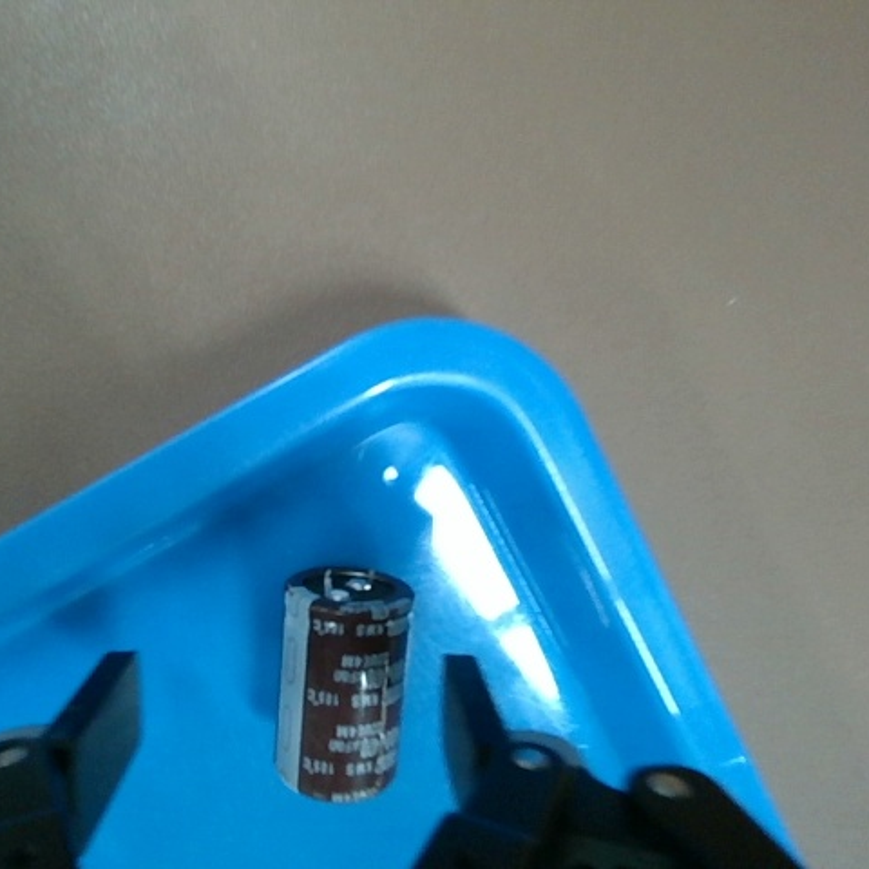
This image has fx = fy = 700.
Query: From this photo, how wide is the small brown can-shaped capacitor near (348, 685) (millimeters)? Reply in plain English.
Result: To fit around the small brown can-shaped capacitor near (348, 685), the fingers should spread 28 millimeters.
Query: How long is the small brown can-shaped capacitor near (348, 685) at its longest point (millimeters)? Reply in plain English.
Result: At its longest, the small brown can-shaped capacitor near (348, 685) measures roughly 52 millimeters.
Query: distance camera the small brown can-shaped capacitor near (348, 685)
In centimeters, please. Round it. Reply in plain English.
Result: The camera sees the small brown can-shaped capacitor near (348, 685) at a depth of 15 centimeters.
